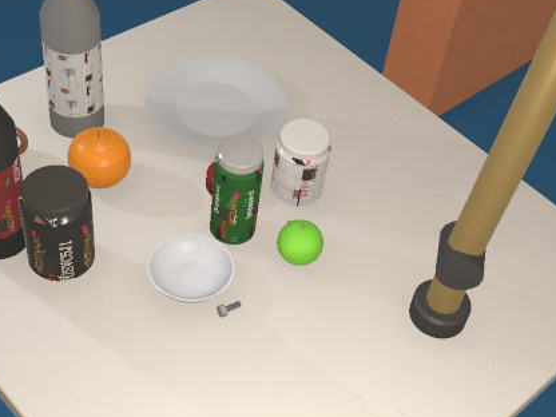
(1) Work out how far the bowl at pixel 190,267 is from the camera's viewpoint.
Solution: 1.178 m.
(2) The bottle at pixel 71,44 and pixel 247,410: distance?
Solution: 0.516 m.
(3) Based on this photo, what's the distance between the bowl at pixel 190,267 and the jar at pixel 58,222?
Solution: 0.190 m.
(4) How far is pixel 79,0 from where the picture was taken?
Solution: 1.169 m.
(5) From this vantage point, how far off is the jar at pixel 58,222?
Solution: 1.064 m.
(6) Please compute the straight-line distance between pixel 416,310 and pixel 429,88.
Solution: 1.554 m.
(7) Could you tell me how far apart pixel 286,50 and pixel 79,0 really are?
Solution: 0.425 m.
